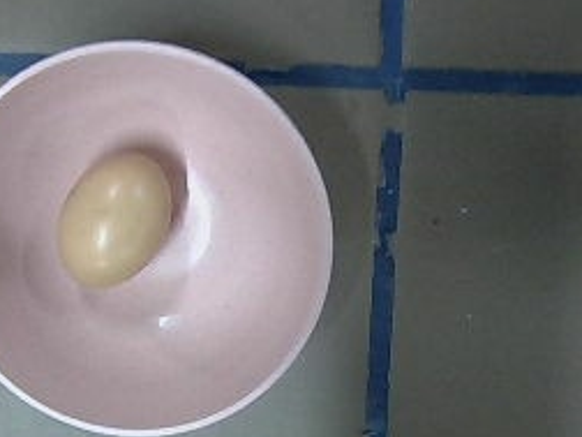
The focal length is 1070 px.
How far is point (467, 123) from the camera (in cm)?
45.7
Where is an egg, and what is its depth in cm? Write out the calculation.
Pixel: (114, 227)
Edge pixels: (65, 269), (163, 171)
Size in the image = √((163 − 65)² + (269 − 171)²) = 139 px
Physical size ≈ 5.7 cm
Distance = focal length × physical size / size in the image = 1070 × 5.7 / 139 = 43.9 cm
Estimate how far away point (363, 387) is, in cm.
48.2
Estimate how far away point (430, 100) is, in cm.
45.6
